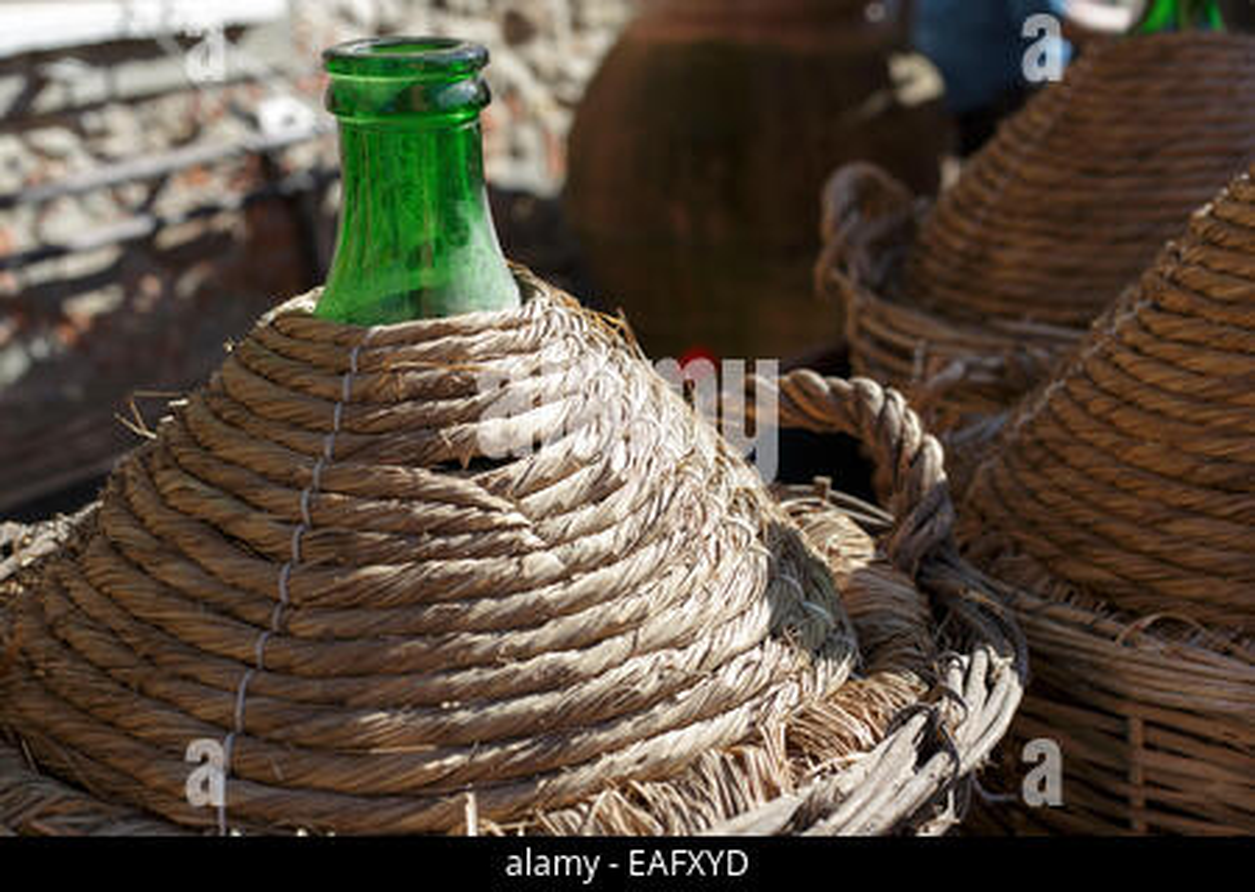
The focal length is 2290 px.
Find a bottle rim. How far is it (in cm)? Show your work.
Location: (405, 57)
Edges: (324, 59), (486, 57)
Size in pixels = sqrt((486 - 324)**2 + (59 - 57)**2) = 162 px
True size ~ 6.6 cm
Depth = focal length * true size / size in pixels = 2290 * 6.6 / 162 = 93.3 cm
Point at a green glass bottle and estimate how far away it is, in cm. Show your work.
Location: (411, 185)
Edges: (405, 37), (419, 316)
Size in pixels = sqrt((419 - 405)**2 + (316 - 37)**2) = 279 px
True size ~ 11.7 cm
Depth = focal length * true size / size in pixels = 2290 * 11.7 / 279 = 96.0 cm
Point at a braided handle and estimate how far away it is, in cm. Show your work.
Location: (885, 447)
Edges: (801, 369), (952, 539)
Size in pixels = sqrt((952 - 801)**2 + (539 - 369)**2) = 227 px
True size ~ 11.4 cm
Depth = focal length * true size / size in pixels = 2290 * 11.4 / 227 = 115.0 cm
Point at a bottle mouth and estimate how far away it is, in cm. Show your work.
Location: (405, 76)
Edges: (330, 79), (481, 79)
Size in pixels = 481 - 330 = 151 px
True size ~ 6.1 cm
Depth = focal length * true size / size in pixels = 2290 * 6.1 / 151 = 92.5 cm
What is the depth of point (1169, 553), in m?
1.11
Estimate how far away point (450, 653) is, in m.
0.91
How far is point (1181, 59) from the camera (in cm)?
154.7
